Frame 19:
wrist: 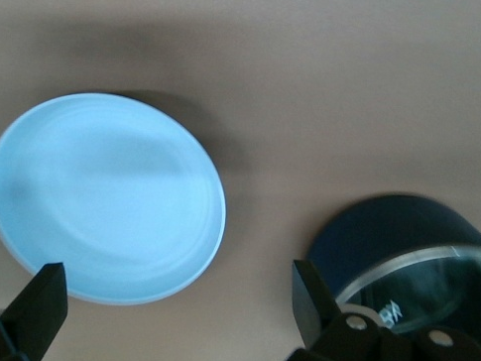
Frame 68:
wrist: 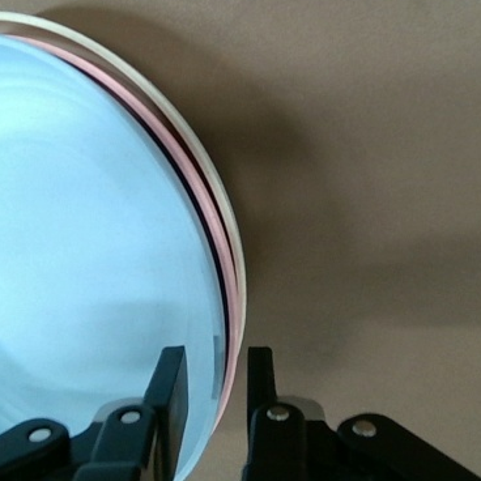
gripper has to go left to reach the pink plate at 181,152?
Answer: Yes.
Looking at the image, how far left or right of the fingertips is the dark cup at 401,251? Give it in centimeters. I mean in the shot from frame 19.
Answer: Right 14.4 cm.
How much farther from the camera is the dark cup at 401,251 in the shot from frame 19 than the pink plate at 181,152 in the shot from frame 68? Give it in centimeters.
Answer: 8.9 cm.
